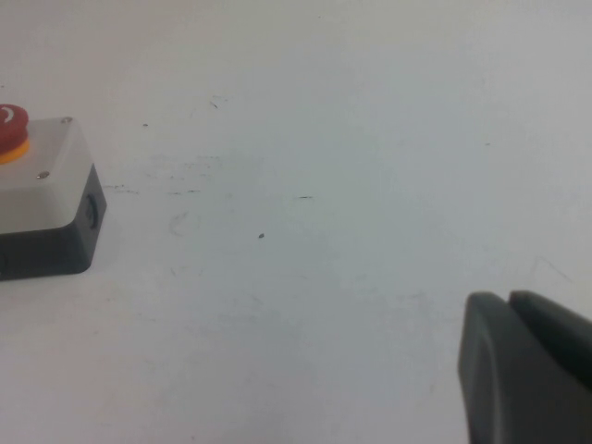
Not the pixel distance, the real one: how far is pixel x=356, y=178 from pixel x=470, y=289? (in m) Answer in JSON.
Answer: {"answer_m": 0.120}
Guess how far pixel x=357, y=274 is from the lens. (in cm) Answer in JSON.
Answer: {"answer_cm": 31.5}
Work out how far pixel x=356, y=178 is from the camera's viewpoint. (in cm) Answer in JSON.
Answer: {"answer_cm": 38.7}
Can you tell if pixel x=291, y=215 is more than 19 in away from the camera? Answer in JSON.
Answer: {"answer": false}
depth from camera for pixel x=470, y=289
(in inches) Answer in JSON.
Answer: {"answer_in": 11.9}
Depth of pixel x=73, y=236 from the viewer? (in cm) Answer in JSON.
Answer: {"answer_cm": 31.5}
